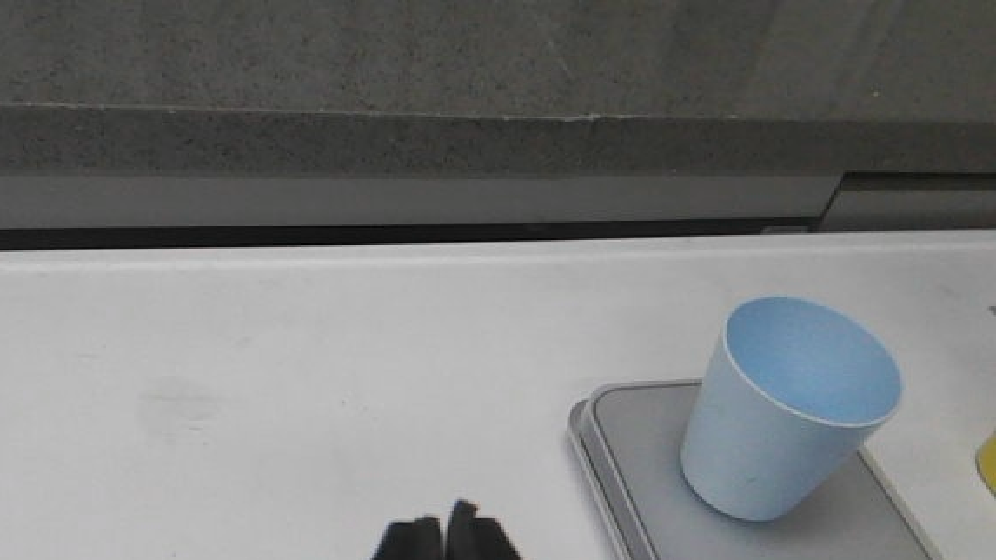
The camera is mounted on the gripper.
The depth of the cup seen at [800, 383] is 39 cm.
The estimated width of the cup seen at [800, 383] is 10 cm.
